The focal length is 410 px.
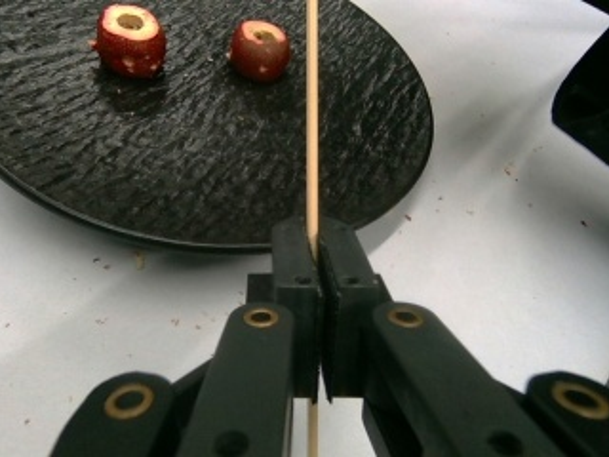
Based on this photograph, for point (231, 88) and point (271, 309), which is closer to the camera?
point (271, 309)

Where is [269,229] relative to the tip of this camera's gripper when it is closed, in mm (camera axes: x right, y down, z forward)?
(-11, -7, 25)

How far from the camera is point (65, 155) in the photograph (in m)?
0.138

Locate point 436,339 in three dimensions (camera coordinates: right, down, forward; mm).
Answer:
(20, 17, 66)

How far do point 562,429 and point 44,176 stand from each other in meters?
0.142

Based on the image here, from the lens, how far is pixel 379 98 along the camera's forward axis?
0.682 feet

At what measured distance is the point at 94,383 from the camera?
4.53 inches

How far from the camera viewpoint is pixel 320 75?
0.216 m

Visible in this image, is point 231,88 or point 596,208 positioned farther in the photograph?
point 596,208

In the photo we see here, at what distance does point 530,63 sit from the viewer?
0.310 m

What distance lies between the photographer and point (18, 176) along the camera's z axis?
12.0 cm

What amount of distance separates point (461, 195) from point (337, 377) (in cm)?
15.2

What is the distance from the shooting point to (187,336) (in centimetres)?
13.1

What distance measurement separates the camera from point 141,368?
0.121m

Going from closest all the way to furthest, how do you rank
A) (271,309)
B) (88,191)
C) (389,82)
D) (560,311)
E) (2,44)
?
1. (271,309)
2. (88,191)
3. (2,44)
4. (560,311)
5. (389,82)

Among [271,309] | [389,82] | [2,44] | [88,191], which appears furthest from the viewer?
[389,82]

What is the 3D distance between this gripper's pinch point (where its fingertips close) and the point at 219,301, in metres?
0.043

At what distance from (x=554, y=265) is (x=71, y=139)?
210 millimetres

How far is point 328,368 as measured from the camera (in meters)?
0.082

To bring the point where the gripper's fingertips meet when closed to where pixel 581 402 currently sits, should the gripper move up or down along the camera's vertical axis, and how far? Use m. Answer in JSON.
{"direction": "down", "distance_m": 0.016}

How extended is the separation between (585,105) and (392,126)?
91 millimetres

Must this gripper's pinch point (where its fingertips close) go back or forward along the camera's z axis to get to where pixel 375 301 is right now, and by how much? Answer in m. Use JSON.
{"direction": "back", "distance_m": 0.037}

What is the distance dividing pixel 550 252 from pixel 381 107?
10.3cm

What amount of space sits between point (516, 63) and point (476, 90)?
0.061m

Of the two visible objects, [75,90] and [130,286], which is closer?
[130,286]

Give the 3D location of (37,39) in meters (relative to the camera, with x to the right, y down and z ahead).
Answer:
(-0.115, -0.082, 0.167)

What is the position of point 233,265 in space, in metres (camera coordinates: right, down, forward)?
(-0.026, 0.014, 0.150)
